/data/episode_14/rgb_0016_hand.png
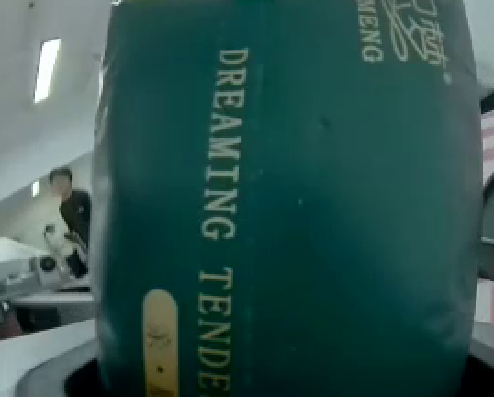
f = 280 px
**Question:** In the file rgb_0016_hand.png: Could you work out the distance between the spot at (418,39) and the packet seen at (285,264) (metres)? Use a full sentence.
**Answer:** The Euclidean distance from the spot at (418,39) to the packet seen at (285,264) measures 0.076 metres.

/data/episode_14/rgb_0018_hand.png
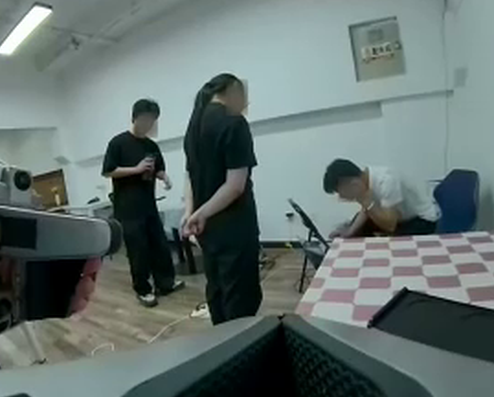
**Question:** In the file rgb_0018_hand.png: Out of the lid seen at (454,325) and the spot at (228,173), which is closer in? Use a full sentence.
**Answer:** Of the lid seen at (454,325) and the spot at (228,173), nearest the camera position is the lid seen at (454,325).

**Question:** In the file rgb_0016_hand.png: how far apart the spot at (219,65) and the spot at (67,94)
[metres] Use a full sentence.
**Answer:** Measured in 3D, the distance from the spot at (219,65) to the spot at (67,94) is 5.118 metres.

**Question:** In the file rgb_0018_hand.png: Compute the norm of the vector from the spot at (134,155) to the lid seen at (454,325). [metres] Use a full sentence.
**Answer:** From the spot at (134,155) to the lid seen at (454,325) it is 2.064 metres.

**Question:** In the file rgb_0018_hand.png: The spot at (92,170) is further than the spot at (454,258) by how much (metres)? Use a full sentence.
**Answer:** Along the optical axis, the spot at (92,170) is offset behind the spot at (454,258) by 3.286 metres.

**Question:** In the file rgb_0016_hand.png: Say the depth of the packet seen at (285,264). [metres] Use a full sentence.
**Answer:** The packet seen at (285,264) lies at roughly 0.070 metres from the camera.

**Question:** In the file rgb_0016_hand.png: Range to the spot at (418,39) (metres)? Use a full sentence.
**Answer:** The camera is separated from the spot at (418,39) by 0.065 metres.

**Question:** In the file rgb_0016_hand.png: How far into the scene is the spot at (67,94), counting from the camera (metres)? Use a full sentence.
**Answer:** The distance from the camera to the spot at (67,94) is 3.965 metres.

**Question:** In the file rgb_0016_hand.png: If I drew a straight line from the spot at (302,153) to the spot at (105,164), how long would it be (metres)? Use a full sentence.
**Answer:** The estimated distance from the spot at (105,164) to the spot at (302,153) is 0.059 metres.

